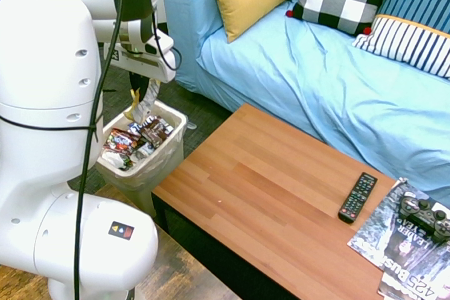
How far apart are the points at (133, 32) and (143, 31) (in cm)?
2.1
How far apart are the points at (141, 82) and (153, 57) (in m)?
0.111
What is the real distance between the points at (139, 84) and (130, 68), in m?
0.051
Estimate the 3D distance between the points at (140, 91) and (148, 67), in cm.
9.5
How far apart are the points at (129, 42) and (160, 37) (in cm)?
13.2
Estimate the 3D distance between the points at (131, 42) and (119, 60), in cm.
18.7
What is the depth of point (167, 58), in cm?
96.0
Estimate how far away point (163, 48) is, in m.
0.939
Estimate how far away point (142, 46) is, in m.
0.936
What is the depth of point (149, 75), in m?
1.001
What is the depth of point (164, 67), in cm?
95.8
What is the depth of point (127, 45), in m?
0.944
